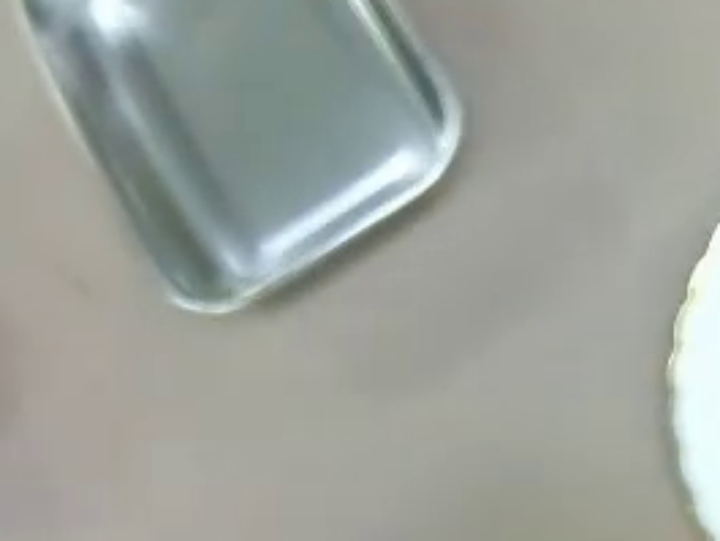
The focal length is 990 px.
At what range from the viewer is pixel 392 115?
402 mm

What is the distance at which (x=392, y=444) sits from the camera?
39.5 centimetres

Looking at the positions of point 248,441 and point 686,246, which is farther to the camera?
point 248,441

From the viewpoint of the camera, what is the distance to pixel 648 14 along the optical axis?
1.273ft

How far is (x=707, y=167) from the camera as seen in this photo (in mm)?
377

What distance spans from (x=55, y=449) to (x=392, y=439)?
15.5 centimetres

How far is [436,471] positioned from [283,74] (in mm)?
177

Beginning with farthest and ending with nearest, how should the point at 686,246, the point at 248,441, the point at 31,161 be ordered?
1. the point at 31,161
2. the point at 248,441
3. the point at 686,246

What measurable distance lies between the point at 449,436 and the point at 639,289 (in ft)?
0.32

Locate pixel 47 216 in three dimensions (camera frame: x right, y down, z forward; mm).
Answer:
(-143, -27, 436)

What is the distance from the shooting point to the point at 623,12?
1.280 feet

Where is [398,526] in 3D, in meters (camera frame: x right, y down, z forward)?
(0.014, 0.103, 0.392)

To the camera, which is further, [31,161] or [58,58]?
[31,161]

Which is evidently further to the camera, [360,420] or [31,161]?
[31,161]

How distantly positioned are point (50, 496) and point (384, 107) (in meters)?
0.23

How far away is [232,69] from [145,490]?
0.18 metres

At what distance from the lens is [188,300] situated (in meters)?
0.36

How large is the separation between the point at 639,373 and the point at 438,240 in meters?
0.10

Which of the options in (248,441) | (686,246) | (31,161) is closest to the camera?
(686,246)

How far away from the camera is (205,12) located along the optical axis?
422 millimetres

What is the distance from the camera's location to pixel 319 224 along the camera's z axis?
15.95 inches

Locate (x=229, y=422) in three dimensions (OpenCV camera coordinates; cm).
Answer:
(-5.6, 6.3, 41.0)

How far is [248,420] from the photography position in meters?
0.41
